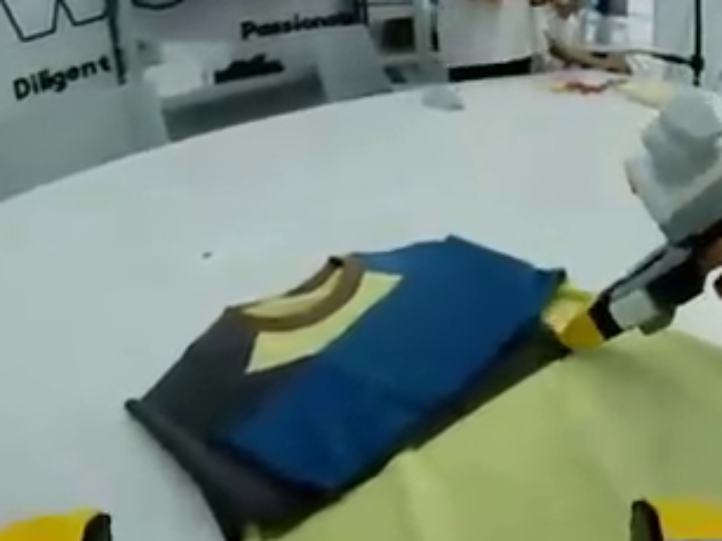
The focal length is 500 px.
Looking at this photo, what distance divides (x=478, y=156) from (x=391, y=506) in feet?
2.052

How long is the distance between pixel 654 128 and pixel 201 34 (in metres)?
2.731

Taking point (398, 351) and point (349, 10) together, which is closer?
point (398, 351)

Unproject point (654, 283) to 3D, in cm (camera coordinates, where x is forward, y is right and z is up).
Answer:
(26.8, 18.0, -0.6)

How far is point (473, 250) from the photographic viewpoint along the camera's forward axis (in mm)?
486

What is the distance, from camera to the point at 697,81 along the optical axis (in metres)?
1.684

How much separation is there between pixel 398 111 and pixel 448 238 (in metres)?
0.648

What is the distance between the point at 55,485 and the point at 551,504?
31.4 cm

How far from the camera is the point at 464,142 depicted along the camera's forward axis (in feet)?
2.759

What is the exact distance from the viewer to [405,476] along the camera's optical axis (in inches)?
10.64

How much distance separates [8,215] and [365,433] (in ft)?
2.763

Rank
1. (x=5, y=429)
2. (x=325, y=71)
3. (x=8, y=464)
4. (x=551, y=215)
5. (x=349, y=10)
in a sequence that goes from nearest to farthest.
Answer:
(x=8, y=464) → (x=5, y=429) → (x=551, y=215) → (x=325, y=71) → (x=349, y=10)

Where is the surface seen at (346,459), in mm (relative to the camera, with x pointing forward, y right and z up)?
(278, -8, -111)

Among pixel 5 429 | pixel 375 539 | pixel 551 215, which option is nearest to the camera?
pixel 375 539

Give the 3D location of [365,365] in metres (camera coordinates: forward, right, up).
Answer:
(0.352, 0.003, -0.068)

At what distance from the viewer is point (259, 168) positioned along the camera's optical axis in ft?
2.594

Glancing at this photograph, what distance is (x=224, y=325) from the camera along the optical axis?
16.09 inches

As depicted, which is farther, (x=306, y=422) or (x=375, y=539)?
(x=306, y=422)

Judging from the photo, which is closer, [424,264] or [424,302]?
[424,302]

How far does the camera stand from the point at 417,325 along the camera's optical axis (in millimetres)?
390

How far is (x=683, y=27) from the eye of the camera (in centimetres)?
341.7

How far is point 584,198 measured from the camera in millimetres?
603

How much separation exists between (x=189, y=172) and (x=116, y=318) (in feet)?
1.424
